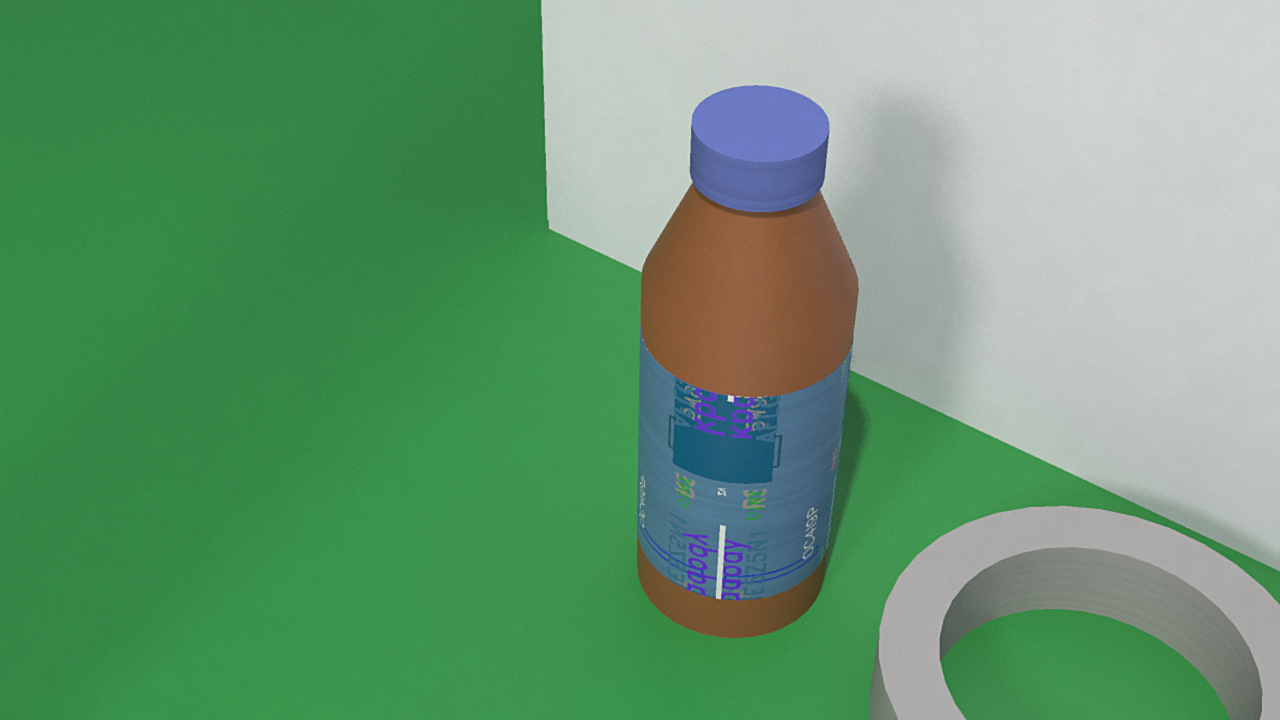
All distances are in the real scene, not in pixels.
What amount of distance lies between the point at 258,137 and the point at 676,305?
281 millimetres

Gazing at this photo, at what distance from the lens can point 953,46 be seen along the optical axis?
0.444 meters

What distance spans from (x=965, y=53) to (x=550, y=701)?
19.5 cm

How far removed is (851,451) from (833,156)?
0.086 meters

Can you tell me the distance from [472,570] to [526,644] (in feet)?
0.098

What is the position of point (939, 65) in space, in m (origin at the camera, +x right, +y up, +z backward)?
(0.078, 0.076, -0.450)

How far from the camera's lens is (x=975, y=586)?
44.1 cm

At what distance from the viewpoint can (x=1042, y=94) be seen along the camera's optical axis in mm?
435

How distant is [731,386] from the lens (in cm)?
39.4

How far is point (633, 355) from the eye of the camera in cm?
53.5

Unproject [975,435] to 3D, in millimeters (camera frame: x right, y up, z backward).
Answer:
(98, -22, -510)

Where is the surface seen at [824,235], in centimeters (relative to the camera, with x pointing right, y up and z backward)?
(4.1, 2.8, -38.7)

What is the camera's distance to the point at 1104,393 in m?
0.475

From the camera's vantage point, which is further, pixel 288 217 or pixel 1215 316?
pixel 288 217

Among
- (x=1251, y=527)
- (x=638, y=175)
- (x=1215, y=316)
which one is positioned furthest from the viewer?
(x=638, y=175)

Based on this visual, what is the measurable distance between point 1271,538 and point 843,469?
0.384 feet

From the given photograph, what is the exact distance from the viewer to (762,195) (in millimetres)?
371

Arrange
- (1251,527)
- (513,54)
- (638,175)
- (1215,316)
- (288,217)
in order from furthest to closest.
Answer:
1. (513,54)
2. (288,217)
3. (638,175)
4. (1251,527)
5. (1215,316)

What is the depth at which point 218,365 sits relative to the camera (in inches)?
20.84

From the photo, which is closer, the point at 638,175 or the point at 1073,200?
the point at 1073,200

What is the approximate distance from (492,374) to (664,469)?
119 mm

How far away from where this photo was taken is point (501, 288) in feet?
1.834
